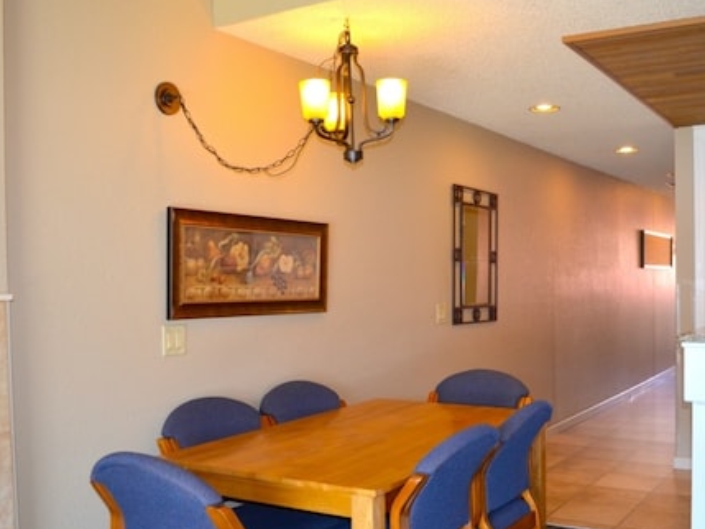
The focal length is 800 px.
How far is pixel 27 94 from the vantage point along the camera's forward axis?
104 inches

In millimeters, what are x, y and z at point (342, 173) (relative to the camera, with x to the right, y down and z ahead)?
(-48, -463, 4118)

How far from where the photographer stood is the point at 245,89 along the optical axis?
351 cm

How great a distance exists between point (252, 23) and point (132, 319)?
4.20 feet

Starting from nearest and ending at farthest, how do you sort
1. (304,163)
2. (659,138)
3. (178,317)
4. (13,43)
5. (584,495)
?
(13,43), (178,317), (304,163), (584,495), (659,138)

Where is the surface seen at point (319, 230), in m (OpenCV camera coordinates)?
(-0.16, -0.16, 3.85)

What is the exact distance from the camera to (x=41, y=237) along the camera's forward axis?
2.67 metres

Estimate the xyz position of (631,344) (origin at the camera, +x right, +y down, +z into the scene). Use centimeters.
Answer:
(304, 87, 859)

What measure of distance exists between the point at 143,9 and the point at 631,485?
12.8 ft

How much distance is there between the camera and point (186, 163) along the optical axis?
10.5 ft

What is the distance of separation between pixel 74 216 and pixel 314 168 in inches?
55.2

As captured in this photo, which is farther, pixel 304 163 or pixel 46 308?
pixel 304 163

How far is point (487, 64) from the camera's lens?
3.82 meters

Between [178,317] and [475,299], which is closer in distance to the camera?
[178,317]

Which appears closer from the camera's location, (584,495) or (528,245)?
(584,495)

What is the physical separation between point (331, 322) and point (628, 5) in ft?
6.45

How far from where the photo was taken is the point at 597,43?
3.42 metres

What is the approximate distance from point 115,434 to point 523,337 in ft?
12.4

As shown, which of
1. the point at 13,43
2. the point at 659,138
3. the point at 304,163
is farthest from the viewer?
the point at 659,138

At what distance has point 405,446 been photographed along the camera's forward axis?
280cm

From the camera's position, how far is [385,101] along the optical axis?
3.10 metres

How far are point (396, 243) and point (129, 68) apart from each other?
1987mm

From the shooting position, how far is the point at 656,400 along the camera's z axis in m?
8.40
